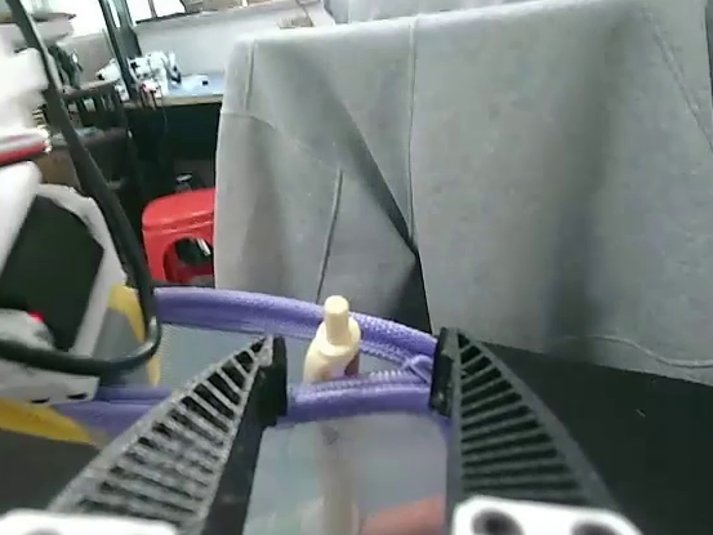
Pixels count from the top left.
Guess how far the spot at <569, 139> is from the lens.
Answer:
18.2 in, roughly.
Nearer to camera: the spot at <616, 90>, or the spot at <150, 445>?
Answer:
The spot at <150, 445> is closer to the camera.
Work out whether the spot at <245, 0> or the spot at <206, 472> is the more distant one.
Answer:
The spot at <245, 0> lies farther out.
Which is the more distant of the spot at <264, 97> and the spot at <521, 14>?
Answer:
It's the spot at <264, 97>.
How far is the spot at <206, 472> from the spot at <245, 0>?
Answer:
Around 91.9 in, point to point.
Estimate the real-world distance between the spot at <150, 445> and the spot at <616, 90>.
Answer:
I get 17.4 in.
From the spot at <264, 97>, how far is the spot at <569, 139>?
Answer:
approx 10.2 in
